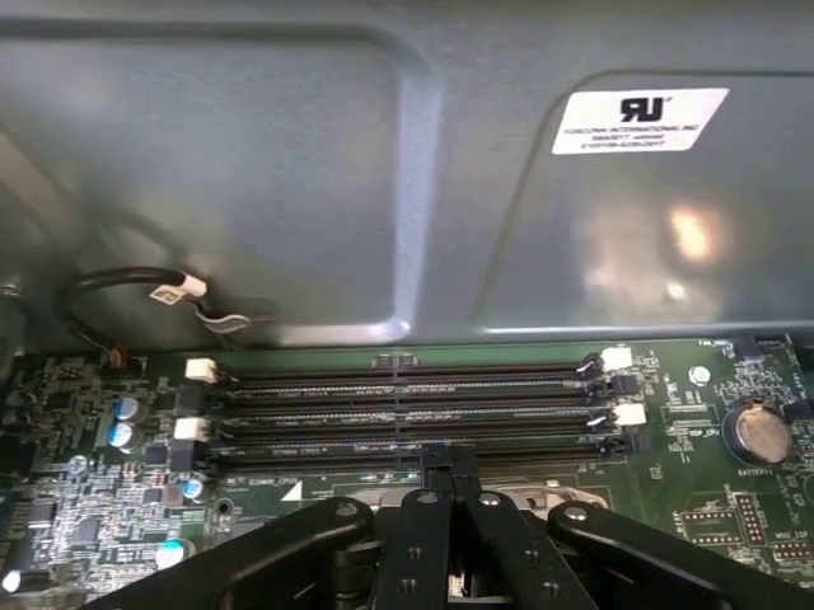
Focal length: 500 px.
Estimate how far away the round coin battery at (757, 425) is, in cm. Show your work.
True span ≈ 2.3 cm
Edges: (757, 400), (757, 464)
Span in pixels = 464 − 400 = 64 px
Depth = focal length × true span / span in pixels = 500 × 2.3 / 64 = 18.0 cm
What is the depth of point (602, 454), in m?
0.17
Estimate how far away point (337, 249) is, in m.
0.14
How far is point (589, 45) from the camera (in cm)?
8.3
